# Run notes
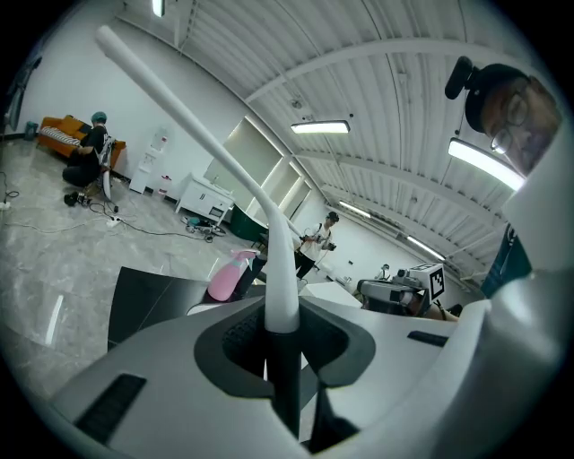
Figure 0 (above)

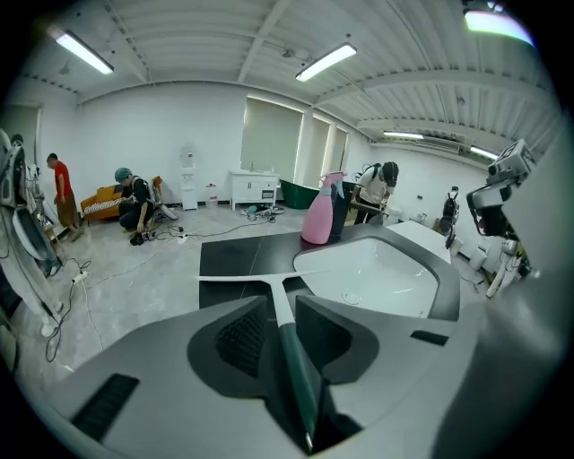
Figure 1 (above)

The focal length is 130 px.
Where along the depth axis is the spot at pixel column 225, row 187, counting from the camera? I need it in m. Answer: 2.89
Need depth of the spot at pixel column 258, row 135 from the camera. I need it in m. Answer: 2.74
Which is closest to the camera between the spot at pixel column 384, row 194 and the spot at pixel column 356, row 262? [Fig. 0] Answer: spot at pixel column 384, row 194
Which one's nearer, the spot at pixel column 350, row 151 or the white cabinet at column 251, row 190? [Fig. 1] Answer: white cabinet at column 251, row 190
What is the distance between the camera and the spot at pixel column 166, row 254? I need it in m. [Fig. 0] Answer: 1.27
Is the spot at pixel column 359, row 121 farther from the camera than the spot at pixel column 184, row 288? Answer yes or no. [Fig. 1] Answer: yes
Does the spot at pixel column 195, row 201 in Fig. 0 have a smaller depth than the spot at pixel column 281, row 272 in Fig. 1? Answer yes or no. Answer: no
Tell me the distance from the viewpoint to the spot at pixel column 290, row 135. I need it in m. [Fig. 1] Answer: 3.08
